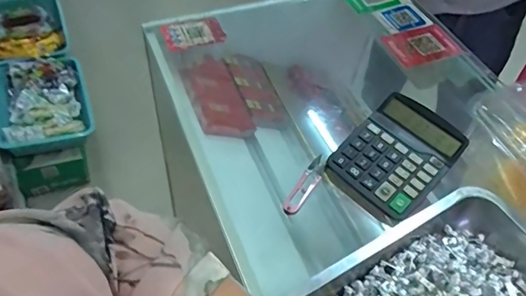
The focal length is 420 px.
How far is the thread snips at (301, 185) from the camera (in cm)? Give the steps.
Edge pixels: (322, 154), (282, 209)
True size ≈ 8.2 cm
Size in pixels = √((322 - 282)² + (209 - 154)²) = 68 px
Distance = focal length · true size / size in pixels = 420 · 8.2 / 68 = 50.6 cm
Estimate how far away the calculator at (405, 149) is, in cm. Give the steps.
Edge pixels: (436, 113), (357, 203)
True size ≈ 14.9 cm
Size in pixels = √((436 - 357)² + (203 - 113)²) = 120 px
Distance = focal length · true size / size in pixels = 420 · 14.9 / 120 = 52.1 cm
